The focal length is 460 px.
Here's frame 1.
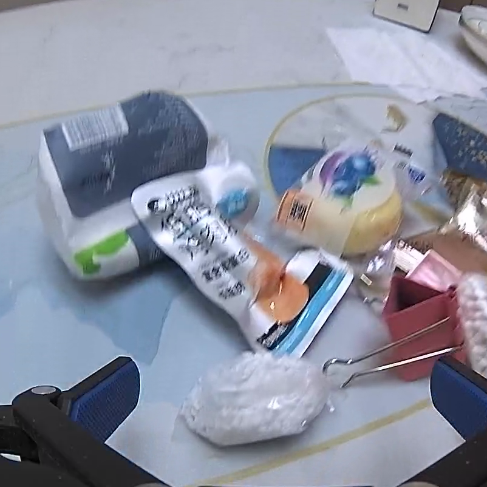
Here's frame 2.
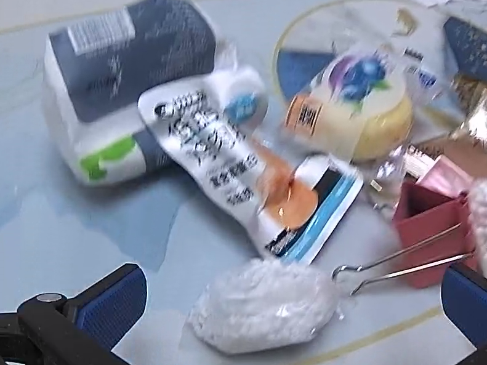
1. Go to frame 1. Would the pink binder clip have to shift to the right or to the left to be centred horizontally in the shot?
left
